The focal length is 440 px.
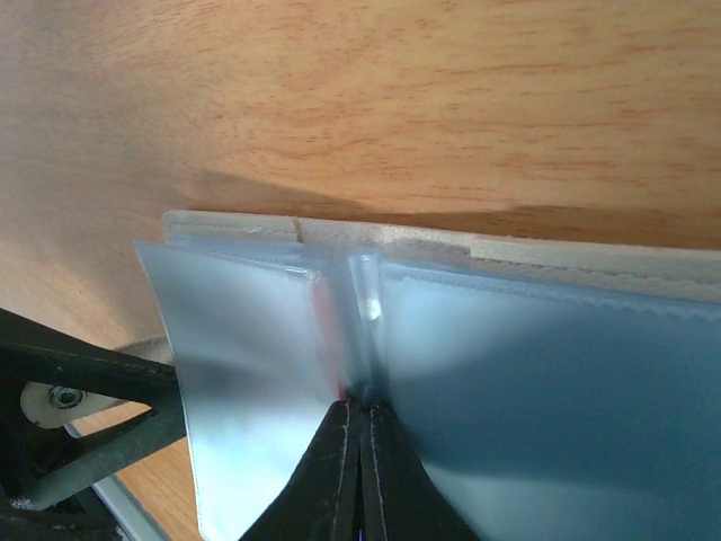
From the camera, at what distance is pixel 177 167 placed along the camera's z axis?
0.127m

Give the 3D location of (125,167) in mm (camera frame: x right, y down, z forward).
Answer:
(-79, -34, 149)

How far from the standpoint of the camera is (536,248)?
64mm

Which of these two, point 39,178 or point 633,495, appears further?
point 39,178

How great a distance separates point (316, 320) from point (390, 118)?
0.136 ft

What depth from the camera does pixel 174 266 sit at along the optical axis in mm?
124

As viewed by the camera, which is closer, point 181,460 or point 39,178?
point 181,460

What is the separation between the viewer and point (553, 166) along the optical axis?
0.198ft

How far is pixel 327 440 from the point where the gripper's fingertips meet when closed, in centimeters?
2.2

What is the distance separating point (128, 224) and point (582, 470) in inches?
6.18

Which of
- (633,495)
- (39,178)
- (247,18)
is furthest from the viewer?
(39,178)

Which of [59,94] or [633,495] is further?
[59,94]

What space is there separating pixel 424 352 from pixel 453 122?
1.52 inches

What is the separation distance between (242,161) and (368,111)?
1.59 inches

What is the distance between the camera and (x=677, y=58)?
4.9cm

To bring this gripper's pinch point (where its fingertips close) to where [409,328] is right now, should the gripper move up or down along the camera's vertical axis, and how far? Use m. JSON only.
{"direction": "up", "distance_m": 0.023}

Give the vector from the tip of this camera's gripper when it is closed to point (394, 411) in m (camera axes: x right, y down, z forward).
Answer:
(0.007, -0.005, -0.007)

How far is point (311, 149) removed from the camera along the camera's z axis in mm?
90

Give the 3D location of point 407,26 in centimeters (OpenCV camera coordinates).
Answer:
(0.8, -3.8, 6.9)

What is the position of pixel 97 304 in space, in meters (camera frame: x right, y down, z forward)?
(-0.123, 0.018, 0.208)

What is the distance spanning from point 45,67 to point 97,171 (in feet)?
0.166

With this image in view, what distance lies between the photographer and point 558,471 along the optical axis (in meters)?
0.068

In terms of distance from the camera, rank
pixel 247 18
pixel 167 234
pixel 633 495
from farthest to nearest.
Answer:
pixel 167 234
pixel 247 18
pixel 633 495

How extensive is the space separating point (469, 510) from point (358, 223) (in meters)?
0.058

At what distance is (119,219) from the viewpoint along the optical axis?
0.539ft

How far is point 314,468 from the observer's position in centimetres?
6.5

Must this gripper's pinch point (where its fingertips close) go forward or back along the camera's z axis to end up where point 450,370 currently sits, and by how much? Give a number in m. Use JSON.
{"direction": "back", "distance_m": 0.020}
